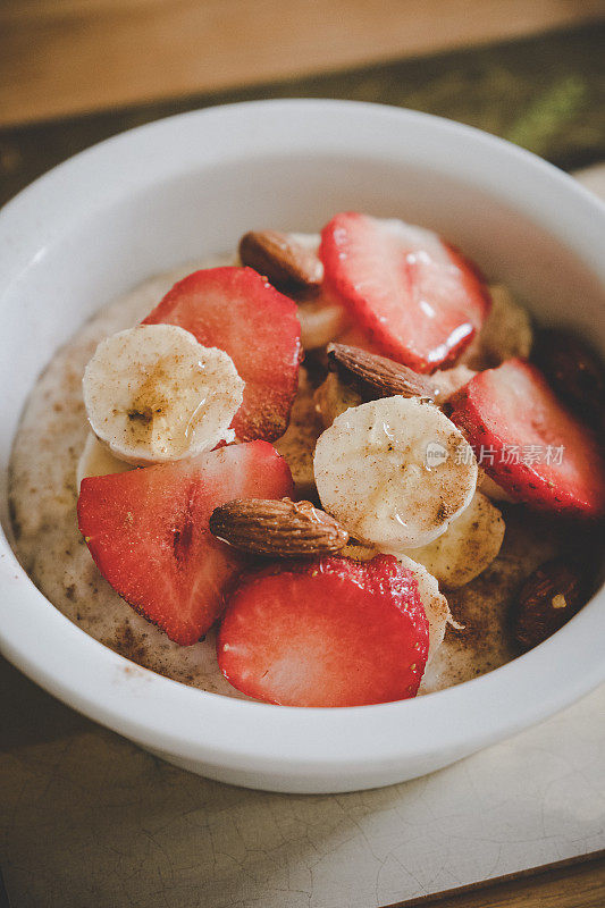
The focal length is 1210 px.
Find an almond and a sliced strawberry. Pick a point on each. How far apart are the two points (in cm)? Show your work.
Almond: at (277, 528), depth ≈ 19.8 cm
Sliced strawberry: at (175, 532), depth ≈ 20.9 cm
Gap in the image plane ≈ 1.8 cm
Depth gap = 20.9 − 19.8 = 1.1 cm
Distance = √(gap in the image plane² + depth gap²) = √(1.8² + 1.1²) = 2.1 cm
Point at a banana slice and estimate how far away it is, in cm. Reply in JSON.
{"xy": [394, 472], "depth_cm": 20.7}
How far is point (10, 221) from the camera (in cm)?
23.2
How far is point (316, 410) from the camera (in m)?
0.228
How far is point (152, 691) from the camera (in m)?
0.189
